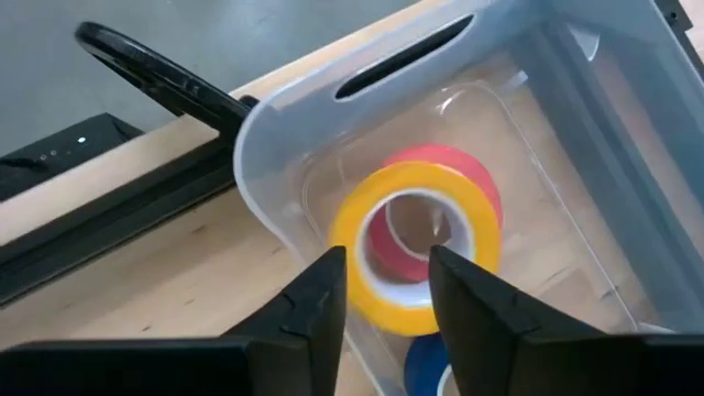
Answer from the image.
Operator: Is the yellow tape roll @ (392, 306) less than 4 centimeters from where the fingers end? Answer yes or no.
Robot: yes
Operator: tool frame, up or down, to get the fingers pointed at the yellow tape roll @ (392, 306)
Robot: down
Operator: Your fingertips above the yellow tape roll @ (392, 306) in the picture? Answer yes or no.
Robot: yes
